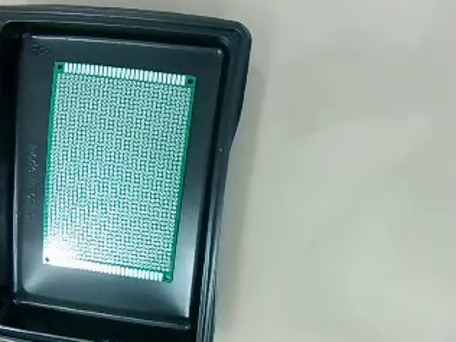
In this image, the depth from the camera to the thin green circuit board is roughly 27 cm.
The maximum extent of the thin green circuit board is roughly 12 cm.
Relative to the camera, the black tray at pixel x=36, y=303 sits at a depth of 30 cm.
